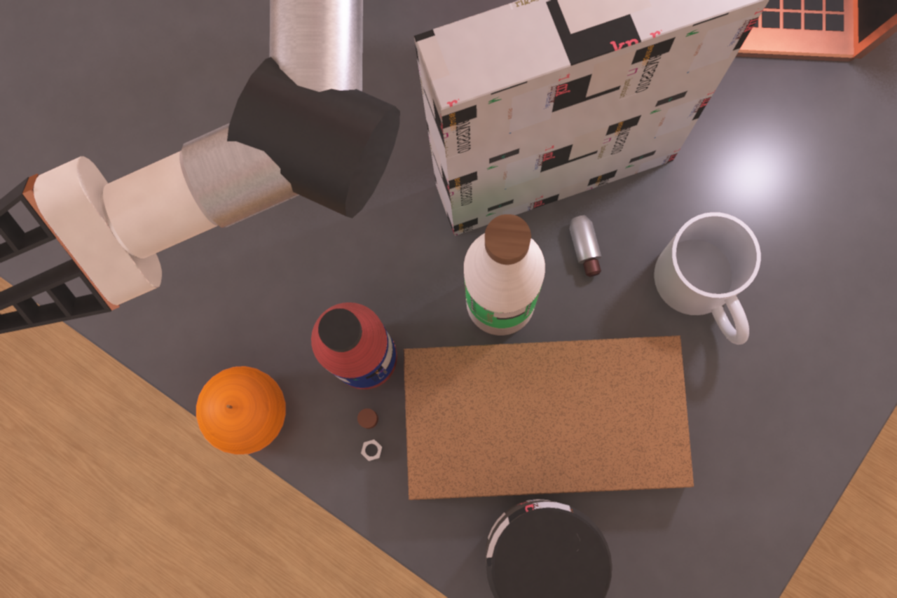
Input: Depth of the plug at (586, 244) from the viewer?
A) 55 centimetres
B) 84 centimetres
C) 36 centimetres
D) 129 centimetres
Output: B)
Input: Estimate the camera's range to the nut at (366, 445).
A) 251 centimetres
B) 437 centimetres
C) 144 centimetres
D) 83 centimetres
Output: D)
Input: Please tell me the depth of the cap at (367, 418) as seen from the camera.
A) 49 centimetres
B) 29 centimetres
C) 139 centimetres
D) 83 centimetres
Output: D)
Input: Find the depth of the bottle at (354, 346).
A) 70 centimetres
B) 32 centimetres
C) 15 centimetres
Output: A)
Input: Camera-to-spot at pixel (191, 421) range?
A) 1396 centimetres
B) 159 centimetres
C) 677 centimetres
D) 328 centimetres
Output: B)
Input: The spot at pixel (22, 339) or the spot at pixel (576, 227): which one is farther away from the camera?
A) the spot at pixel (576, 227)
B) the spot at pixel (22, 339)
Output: B)
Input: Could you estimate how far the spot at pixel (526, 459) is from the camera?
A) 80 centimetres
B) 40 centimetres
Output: A)
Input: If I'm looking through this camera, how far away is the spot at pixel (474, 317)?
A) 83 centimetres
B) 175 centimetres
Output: A)
